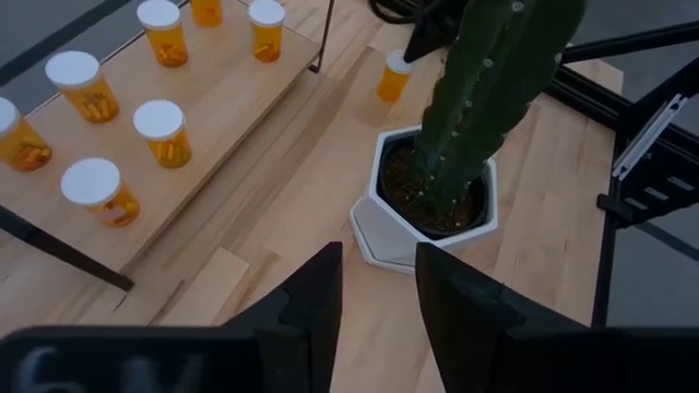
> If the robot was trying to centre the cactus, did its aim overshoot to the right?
No.
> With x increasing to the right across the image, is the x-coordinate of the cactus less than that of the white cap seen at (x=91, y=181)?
No.
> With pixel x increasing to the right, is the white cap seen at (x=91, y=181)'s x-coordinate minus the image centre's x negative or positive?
Negative.
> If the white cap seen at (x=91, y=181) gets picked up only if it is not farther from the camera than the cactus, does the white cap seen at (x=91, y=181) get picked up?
No.
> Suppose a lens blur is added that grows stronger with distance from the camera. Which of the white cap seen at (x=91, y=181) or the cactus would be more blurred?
The white cap.
